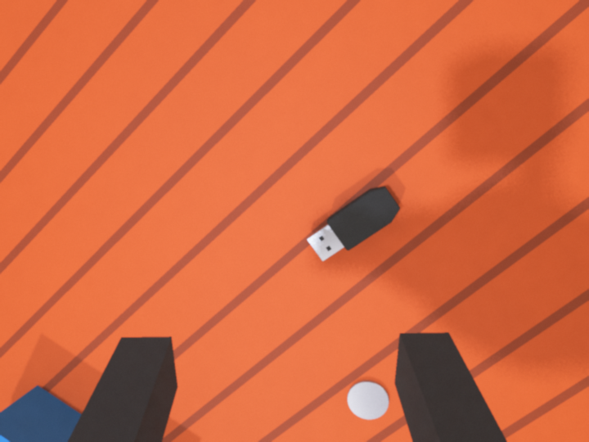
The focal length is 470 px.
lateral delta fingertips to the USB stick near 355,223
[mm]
For the USB stick near 355,223: 29 mm to the right.
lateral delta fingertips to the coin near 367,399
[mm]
For the coin near 367,399: 37 mm to the right.
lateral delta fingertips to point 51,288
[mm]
For point 51,288: 119 mm to the left.
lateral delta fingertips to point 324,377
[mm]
For point 324,377: 18 mm to the right.
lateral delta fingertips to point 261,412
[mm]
For point 261,412: 12 mm to the left.
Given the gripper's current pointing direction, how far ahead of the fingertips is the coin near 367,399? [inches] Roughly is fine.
The coin near 367,399: 4 in.
